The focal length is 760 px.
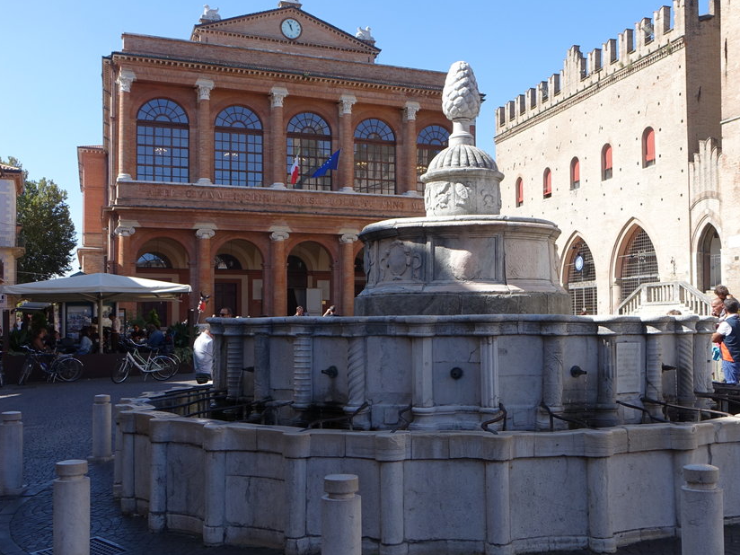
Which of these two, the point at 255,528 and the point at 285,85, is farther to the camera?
the point at 285,85

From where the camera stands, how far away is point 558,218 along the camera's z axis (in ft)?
128

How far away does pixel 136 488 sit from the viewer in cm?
624

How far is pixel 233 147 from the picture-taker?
35386 millimetres

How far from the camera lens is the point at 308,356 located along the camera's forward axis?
6688 mm

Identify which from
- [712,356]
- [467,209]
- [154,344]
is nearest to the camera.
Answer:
[467,209]

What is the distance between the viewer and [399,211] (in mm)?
36619

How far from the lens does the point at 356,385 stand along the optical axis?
6.19 m

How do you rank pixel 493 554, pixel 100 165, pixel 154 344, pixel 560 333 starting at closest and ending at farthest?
pixel 493 554 → pixel 560 333 → pixel 154 344 → pixel 100 165

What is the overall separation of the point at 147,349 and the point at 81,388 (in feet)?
10.5

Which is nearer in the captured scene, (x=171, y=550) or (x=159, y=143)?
(x=171, y=550)

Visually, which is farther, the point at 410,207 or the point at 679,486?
the point at 410,207

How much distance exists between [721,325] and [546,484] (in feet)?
16.7

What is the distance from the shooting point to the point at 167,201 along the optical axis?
110 ft

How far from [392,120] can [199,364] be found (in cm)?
2710

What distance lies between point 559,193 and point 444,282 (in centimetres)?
3262

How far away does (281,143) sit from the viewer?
3563cm

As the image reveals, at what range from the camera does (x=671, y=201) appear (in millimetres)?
30762

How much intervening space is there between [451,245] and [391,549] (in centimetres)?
371

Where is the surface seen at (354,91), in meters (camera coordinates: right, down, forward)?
(-0.73, -8.96, 36.69)

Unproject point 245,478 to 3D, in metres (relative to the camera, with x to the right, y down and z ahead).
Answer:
(-0.86, 1.39, 5.27)

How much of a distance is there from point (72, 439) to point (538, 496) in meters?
7.27

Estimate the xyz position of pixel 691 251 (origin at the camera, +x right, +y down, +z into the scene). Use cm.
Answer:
(1289, -103, 2961)
